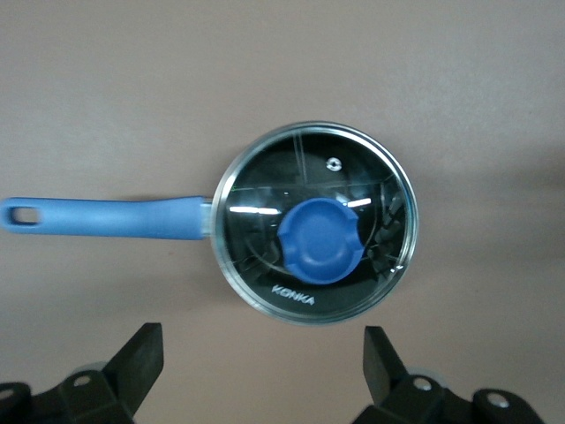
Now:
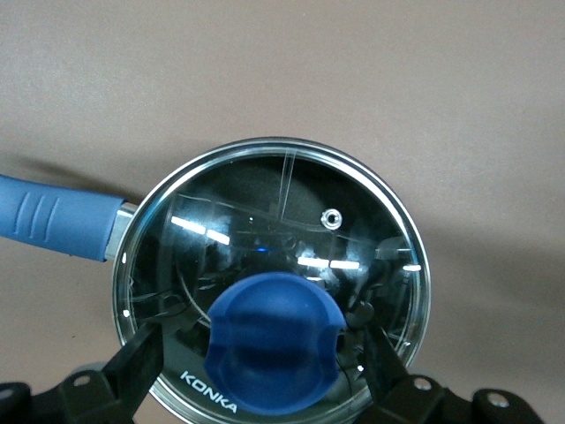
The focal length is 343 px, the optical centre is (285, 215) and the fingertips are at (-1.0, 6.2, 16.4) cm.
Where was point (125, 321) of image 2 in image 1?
[230, 266]
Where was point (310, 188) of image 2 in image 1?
[318, 155]
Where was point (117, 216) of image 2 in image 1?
[201, 208]
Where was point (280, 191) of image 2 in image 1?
[298, 164]
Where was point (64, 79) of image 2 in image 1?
[132, 136]
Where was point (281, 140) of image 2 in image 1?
[287, 127]
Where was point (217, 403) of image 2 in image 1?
[299, 301]
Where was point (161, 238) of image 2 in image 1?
[229, 225]
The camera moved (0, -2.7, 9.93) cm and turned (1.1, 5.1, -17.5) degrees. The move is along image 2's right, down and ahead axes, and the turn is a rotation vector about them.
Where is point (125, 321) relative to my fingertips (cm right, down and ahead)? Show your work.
Same point in image 1: (230, 266)
Lens distortion: small
Corrected for the turn = (230, 266) rotated by (-1.1, -5.1, 17.5) degrees = (184, 250)
Disparity in y = 250 − 321 = -71 px
Pixels from centre = 250 − 215 = 35 px
Depth = (focal length × move down − pixels from centre × move ahead) / disparity = (343 × (-2.7) − 35 × 9.93) / (-71) = (-926.1 − 347.55) / (-71) = -1273.65 / (-71) = 17.9 cm
Right of the camera = (x − centre x) × depth / focal length = (125 − 285) × 17.9 / 343 = -8.3 cm
Down from the camera = (y − centre y) × depth / focal length = (321 − 215) × 17.9 / 343 = 5.5 cm
From the fingertips = (right, down, depth) − fingertips = (-8.3, 5.5, 17.9) − (-1.0, 6.2, 16.4) = (-7.3, -0.7, 1.5) cm
Between the fingers? no
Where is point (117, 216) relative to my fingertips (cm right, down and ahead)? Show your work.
Same point in image 1: (201, 208)
Lens distortion: small
Corrected for the turn = (201, 208) rotated by (-1.1, -5.1, 17.5) degrees = (174, 184)
Disparity in x = 174 − 117 = 57 px
Pixels from centre = 174 − 285 = -111 px
Depth = (focal length × move right − pixels from centre × move ahead) / disparity = (343 × 0 − (-111) × 9.93) / 57 = (0 − (-1102.23)) / 57 = 1102.23 / 57 = 19.3 cm
Right of the camera = (x − centre x) × depth / focal length = (117 − 285) × 19.3 / 343 = -9.5 cm
Down from the camera = (y − centre y) × depth / focal length = (216 − 215) × 19.3 / 343 = 0.1 cm
From the fingertips = (right, down, depth) − fingertips = (-9.5, 0.1, 19.3) − (-1.0, 6.2, 16.4) = (-8.5, -6.1, 2.9) cm
Between the fingers? no
